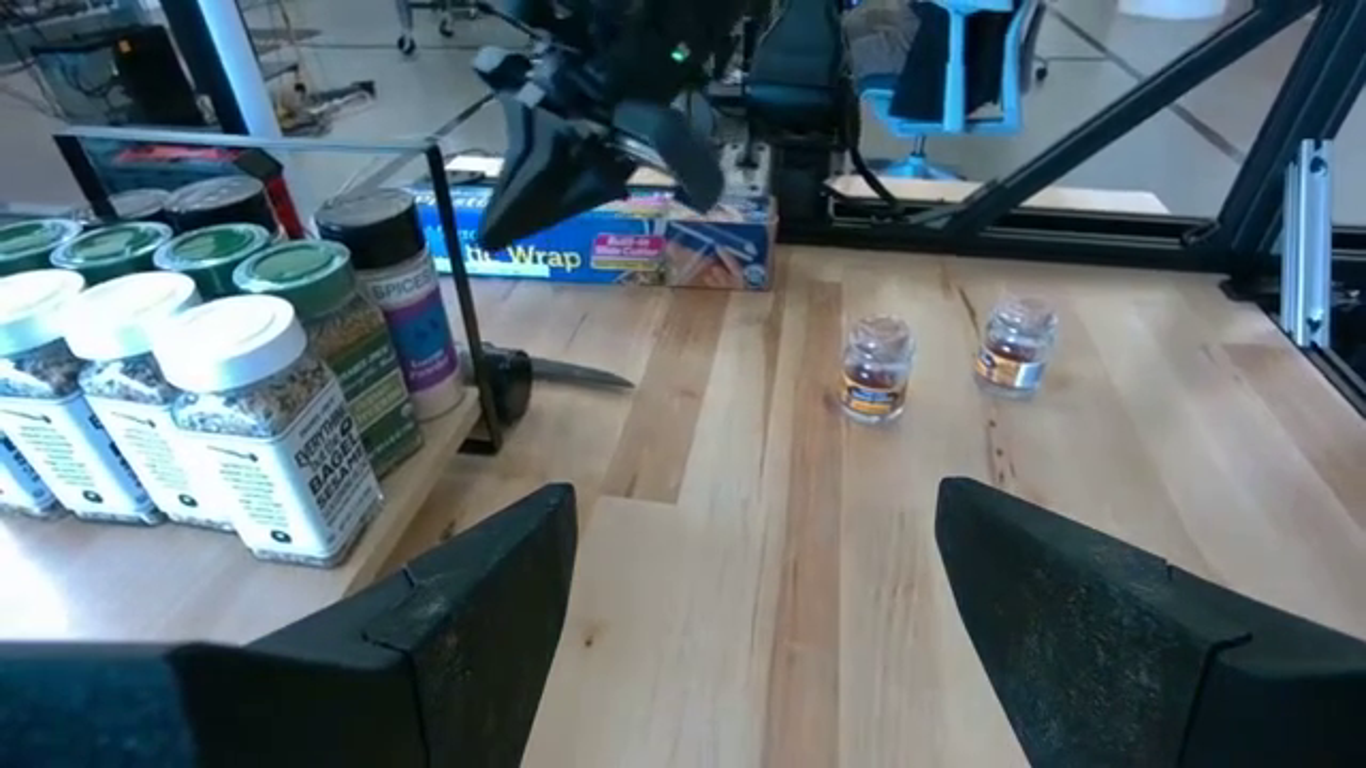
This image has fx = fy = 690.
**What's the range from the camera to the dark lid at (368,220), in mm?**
It's roughly 295 mm from the lens.

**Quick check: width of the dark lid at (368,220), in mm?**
roughly 37 mm

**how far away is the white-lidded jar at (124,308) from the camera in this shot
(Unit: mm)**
Somewhere near 251 mm.

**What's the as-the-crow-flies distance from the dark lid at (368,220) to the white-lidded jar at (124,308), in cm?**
The distance is about 9.3 cm.

